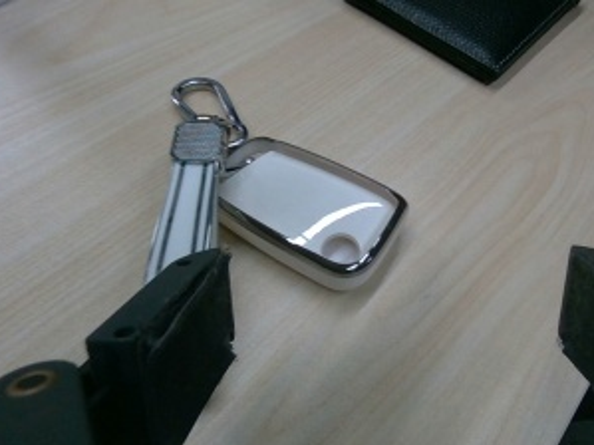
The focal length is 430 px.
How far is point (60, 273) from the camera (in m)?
0.137
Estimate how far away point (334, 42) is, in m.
0.214
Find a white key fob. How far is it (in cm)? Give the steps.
Location: (318, 215)
Edge pixels: (234, 175), (386, 251)
Apparent span = √((386 − 234)² + (251 − 175)²) = 170 px
Actual span ≈ 5.9 cm
Depth = focal length × actual span ÷ apparent span = 430 × 5.9 ÷ 170 = 14.9 cm
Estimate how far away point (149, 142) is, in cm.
16.8
